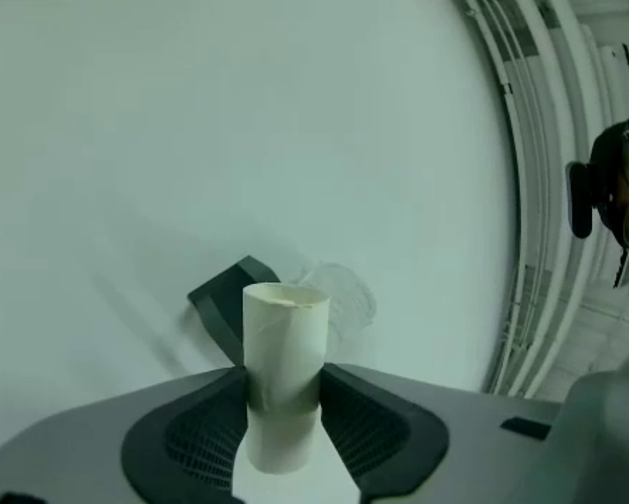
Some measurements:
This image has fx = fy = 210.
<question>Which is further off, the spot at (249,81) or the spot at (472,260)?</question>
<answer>the spot at (472,260)</answer>
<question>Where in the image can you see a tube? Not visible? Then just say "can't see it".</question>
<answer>(284,332)</answer>
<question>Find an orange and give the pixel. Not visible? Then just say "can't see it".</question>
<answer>can't see it</answer>
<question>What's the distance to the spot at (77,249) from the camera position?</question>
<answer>Approximately 149mm.</answer>
